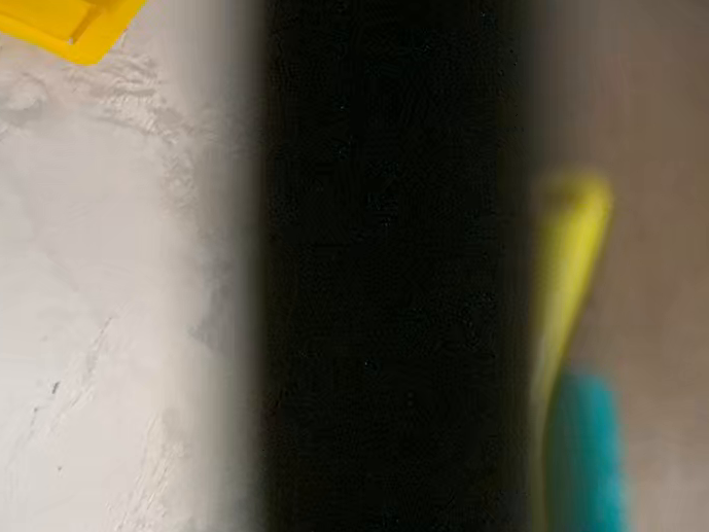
closest to lens, the spot at x=20, y=145 or the spot at x=217, y=257 = spot at x=20, y=145
the spot at x=217, y=257 to the spot at x=135, y=302 dist (millimetres) = 65
range to the spot at x=135, y=302 (millimetres) = 429
